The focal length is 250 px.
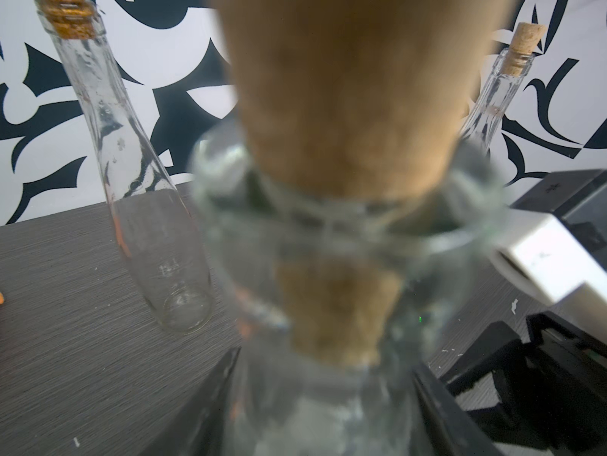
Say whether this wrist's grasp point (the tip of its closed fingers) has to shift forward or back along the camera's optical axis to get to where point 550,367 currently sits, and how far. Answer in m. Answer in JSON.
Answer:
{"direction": "forward", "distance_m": 0.035}

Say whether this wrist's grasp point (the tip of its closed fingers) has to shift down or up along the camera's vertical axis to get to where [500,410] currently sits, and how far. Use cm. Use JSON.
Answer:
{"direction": "down", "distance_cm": 5.8}

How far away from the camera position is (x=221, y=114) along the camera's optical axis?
21.79 inches

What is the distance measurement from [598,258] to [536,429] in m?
0.12

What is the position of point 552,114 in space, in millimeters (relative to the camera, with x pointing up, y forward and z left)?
(241, 540, -564)

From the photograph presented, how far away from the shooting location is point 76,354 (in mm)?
323

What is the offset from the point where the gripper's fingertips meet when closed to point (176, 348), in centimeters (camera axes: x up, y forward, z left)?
(-9.5, 23.9, 16.4)

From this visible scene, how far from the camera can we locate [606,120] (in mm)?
475

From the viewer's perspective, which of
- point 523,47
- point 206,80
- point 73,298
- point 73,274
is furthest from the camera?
point 206,80

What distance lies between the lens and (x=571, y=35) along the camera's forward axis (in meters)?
0.48

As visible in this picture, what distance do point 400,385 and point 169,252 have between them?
24.6 centimetres

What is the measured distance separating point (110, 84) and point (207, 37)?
0.38 metres

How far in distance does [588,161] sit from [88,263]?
0.97 m

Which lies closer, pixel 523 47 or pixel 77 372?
pixel 523 47

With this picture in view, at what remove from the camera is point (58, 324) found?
0.35 m

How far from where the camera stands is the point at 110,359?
32.2cm

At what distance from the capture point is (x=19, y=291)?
374 millimetres

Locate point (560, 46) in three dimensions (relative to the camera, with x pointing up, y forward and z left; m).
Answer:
(0.356, 0.493, -0.540)

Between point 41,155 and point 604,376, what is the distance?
67.5 cm

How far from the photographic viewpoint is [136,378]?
0.31 m

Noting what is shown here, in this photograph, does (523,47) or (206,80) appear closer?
(523,47)

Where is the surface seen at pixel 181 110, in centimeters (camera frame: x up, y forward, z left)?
(21.7, 50.8, 23.8)

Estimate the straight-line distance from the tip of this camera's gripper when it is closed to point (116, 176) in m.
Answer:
0.20

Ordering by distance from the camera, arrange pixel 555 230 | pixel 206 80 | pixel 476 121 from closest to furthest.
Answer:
1. pixel 555 230
2. pixel 476 121
3. pixel 206 80

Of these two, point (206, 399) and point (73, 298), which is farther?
point (73, 298)

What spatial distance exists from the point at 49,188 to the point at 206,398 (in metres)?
0.59

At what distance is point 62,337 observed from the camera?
0.34m
